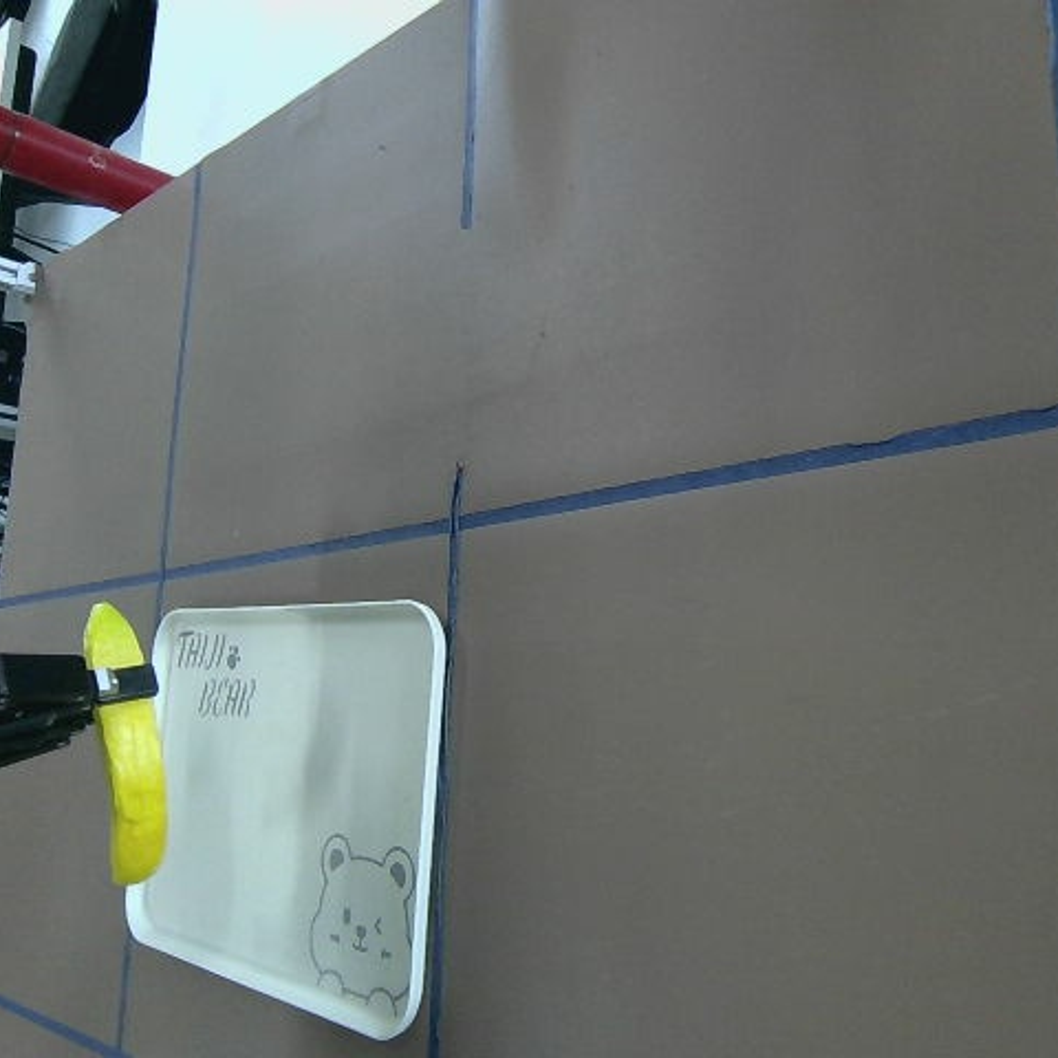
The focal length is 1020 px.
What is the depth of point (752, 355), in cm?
52.7
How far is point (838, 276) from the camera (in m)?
0.500
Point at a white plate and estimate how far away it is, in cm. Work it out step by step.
Pixel: (298, 710)
Endpoints: (270, 995), (300, 606)
Apparent span = √((300 − 270)² + (995 − 606)²) = 390 px
Real span ≈ 27.0 cm
Depth = focal length × real span / apparent span = 1020 × 27.0 / 390 = 70.6 cm
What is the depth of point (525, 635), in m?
0.604
